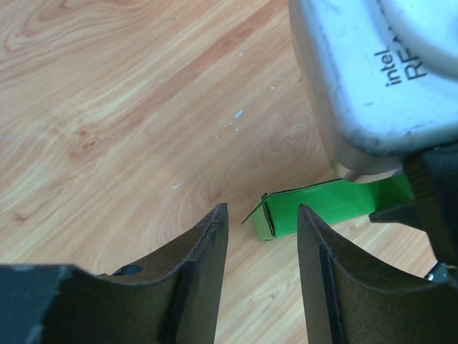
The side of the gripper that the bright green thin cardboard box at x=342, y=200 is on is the right.
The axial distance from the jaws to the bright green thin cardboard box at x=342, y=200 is 2.1 cm.
